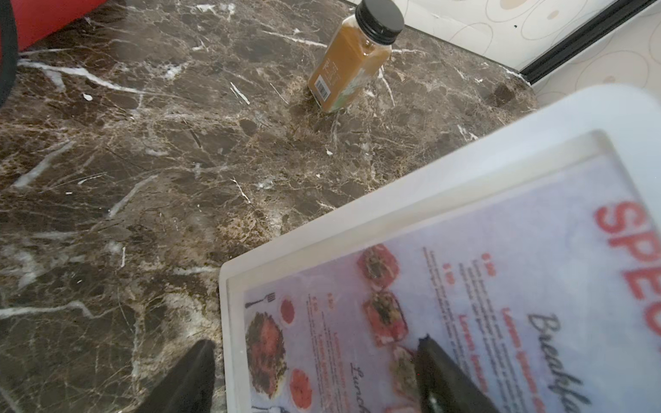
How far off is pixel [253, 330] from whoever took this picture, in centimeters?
16.8 cm
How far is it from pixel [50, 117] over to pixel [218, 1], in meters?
0.198 m
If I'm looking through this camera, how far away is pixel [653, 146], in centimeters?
6.8 cm
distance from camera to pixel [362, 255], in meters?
0.117 m
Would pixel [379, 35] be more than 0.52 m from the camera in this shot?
no
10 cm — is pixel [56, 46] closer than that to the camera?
no
